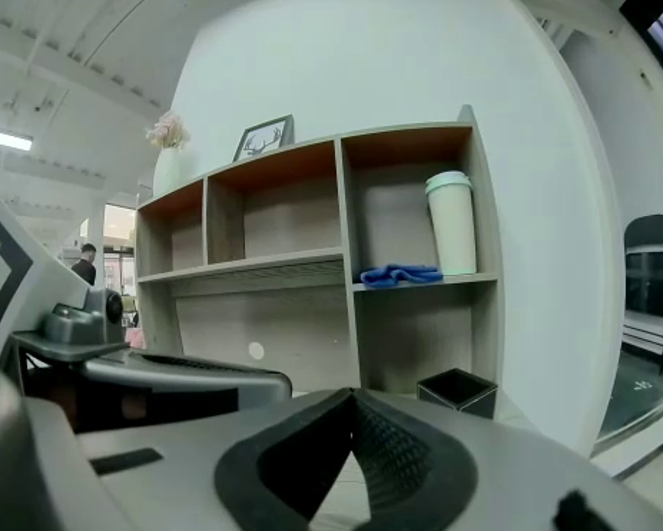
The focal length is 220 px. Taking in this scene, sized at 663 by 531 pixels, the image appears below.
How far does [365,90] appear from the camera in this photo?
1.615ft

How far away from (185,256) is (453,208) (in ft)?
2.424

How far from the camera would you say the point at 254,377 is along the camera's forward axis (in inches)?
3.87

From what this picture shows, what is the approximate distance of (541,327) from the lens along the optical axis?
0.359m

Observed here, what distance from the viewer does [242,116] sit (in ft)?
1.948

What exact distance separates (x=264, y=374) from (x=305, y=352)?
1.428 feet

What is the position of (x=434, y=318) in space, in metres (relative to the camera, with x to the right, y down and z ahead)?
(0.226, 0.115, 0.432)

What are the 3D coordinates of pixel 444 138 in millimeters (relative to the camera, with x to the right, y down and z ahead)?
(209, -248, 350)

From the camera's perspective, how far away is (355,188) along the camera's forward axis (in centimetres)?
48.9

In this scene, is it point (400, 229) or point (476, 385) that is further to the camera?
point (400, 229)

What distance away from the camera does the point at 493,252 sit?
0.301 metres

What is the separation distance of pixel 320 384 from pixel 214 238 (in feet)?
1.413

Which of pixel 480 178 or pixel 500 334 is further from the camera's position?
pixel 480 178

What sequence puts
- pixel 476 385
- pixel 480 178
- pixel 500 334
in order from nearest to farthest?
pixel 476 385 < pixel 500 334 < pixel 480 178

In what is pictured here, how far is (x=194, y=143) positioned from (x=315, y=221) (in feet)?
1.843

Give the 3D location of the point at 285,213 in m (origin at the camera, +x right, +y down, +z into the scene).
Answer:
(-0.115, -0.130, 0.537)

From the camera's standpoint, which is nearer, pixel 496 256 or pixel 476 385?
pixel 476 385

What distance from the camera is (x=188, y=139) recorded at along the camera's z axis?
0.584 metres

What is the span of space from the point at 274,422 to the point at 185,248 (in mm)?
729

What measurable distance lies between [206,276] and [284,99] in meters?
0.558

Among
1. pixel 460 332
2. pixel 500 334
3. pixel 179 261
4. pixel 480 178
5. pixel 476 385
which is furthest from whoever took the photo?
pixel 179 261

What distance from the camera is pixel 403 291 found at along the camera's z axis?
0.452 m

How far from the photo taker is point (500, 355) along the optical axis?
280mm
